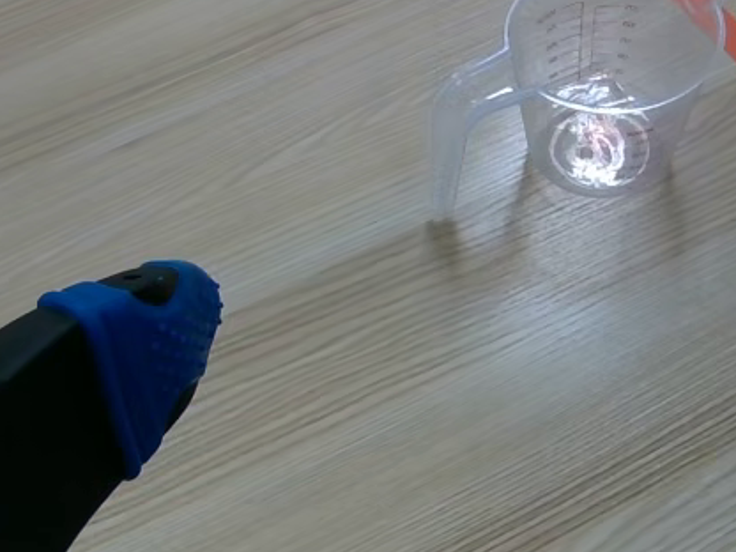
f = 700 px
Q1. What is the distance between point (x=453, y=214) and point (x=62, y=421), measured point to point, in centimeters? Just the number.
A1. 29.4

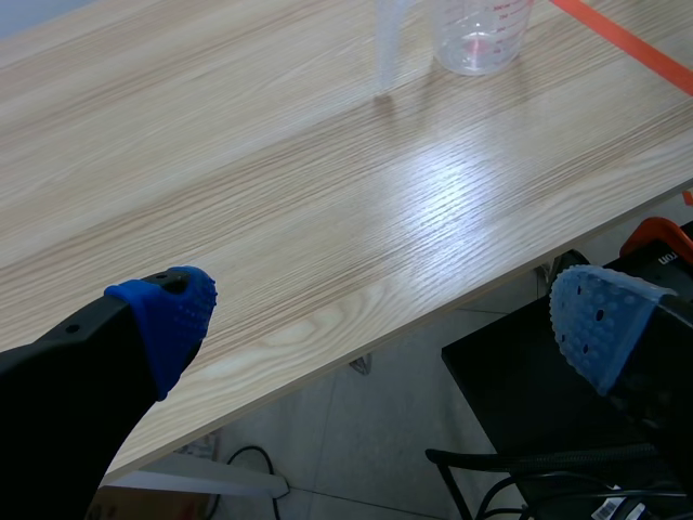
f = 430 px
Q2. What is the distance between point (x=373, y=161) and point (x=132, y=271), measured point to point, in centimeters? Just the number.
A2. 20.6

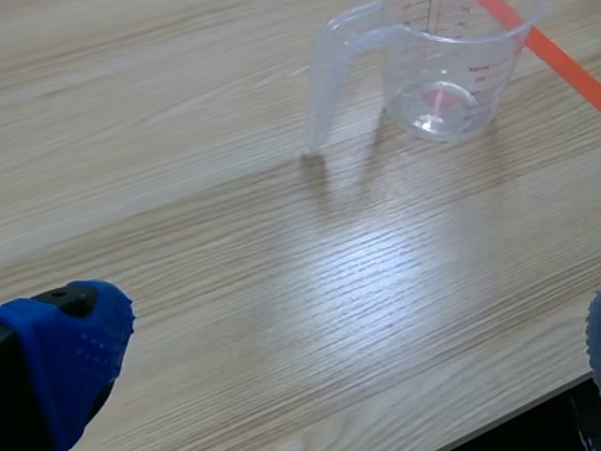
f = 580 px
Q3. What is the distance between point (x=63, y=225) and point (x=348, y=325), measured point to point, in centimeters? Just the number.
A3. 18.3

